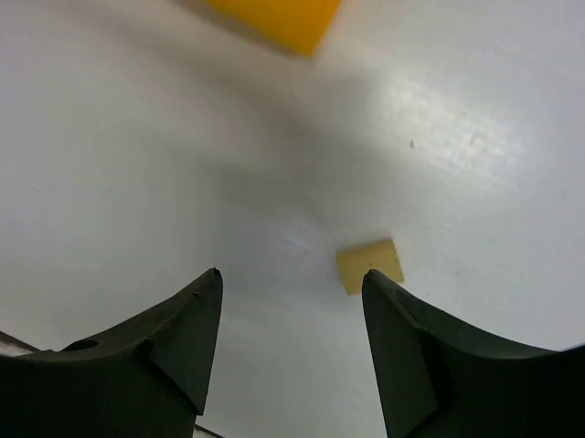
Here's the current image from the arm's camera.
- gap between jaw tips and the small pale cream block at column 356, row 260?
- approximately 5.6 cm
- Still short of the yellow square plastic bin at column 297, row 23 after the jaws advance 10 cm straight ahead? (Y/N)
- N
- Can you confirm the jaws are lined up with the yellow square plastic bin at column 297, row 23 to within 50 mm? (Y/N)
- N
